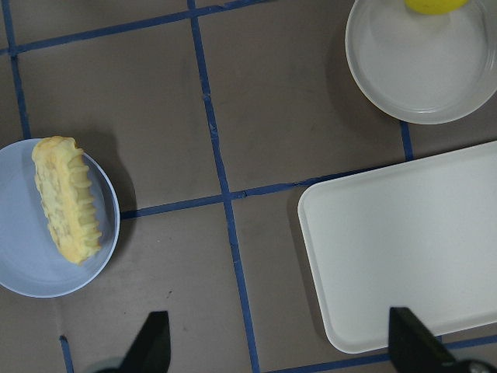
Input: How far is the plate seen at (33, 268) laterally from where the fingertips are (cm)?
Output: 29.8 cm left, approximately.
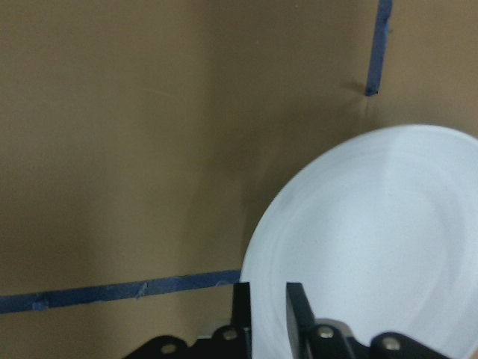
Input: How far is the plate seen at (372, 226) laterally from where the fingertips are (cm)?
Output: 7.6 cm right, approximately.
